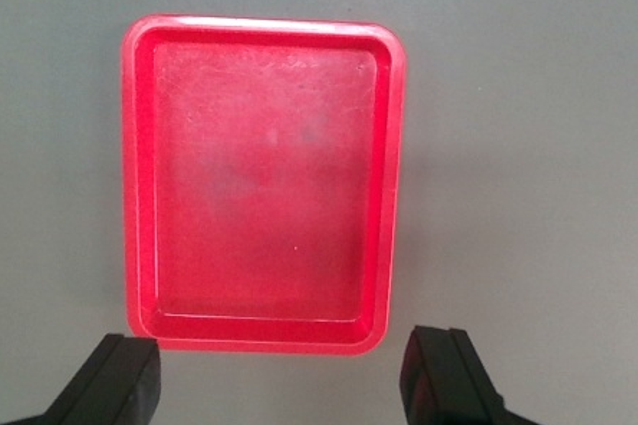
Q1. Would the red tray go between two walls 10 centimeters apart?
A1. no

